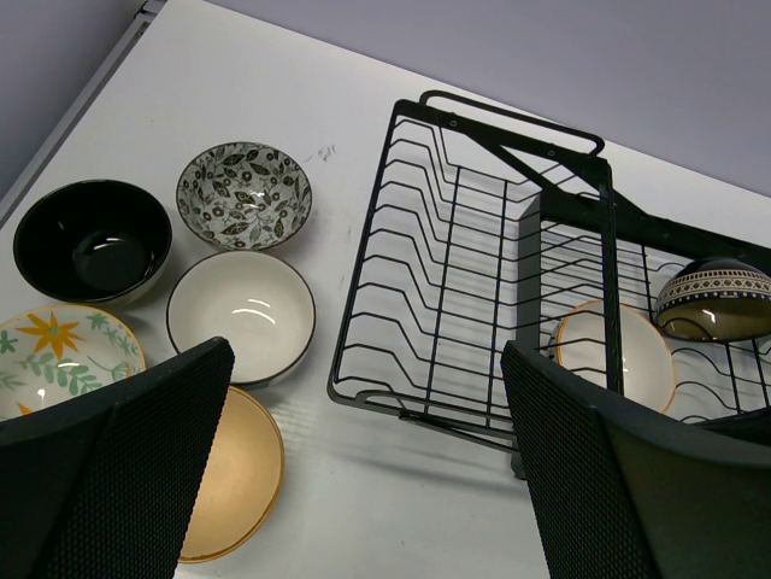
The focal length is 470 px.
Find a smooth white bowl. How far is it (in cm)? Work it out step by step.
Position in the image: (239, 296)
Opposite edges: (182, 277), (305, 350)
Size in the image = sqrt((305 - 182)**2 + (350 - 277)**2) = 143 px
True size ~ 11.5 cm
Depth = focal length * true size / size in the image = 470 * 11.5 / 143 = 37.8 cm
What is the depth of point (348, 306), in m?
0.330
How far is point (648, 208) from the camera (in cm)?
59.8
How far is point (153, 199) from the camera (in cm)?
40.0
